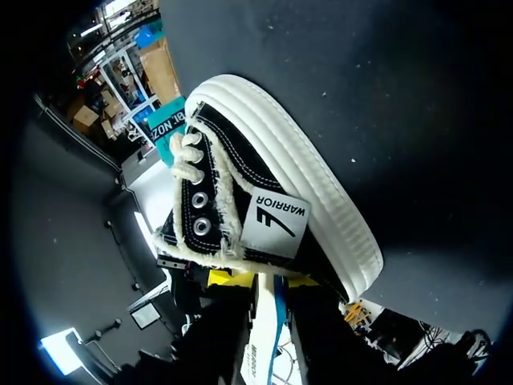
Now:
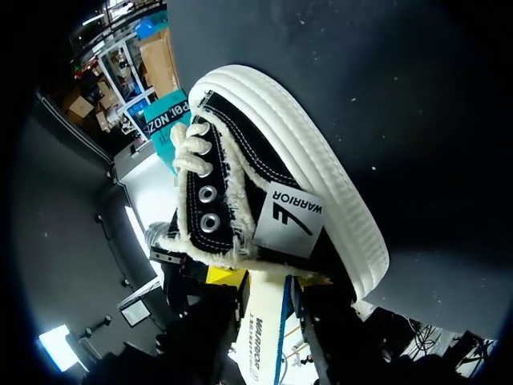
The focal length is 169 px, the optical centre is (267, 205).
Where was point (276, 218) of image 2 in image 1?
[260, 221]
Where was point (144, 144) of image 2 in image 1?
[151, 150]
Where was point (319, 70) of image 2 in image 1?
[296, 74]
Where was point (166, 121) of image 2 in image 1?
[169, 128]
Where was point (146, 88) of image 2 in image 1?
[150, 95]
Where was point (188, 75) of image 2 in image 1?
[188, 83]
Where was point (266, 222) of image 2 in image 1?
[251, 225]
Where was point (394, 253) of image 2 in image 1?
[388, 254]
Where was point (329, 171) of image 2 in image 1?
[315, 172]
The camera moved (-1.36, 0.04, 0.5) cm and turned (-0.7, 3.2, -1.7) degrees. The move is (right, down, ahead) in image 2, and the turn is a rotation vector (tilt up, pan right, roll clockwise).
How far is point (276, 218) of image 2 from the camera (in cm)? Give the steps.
Match in image 1: (260, 221)
Lens distortion: small
With the camera's turn undone = (260, 221) rotated by (0.7, -3.2, 1.7) degrees = (250, 219)
Parallax in x = 250 − 276 = -26 px
Pixels from centre = 250 − 267 = -17 px
Depth = (focal length × move right − pixels from centre × move ahead) / parallax = (169 × (-1.36) − (-17) × 0.5) / (-26) = (-229.84 − (-8.5)) / (-26) = -221.34 / (-26) = 8.5 cm
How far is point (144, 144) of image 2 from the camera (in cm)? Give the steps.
Match in image 1: (151, 150)
Lens distortion: too large to triangulate
Depth ≈ 272.3 cm
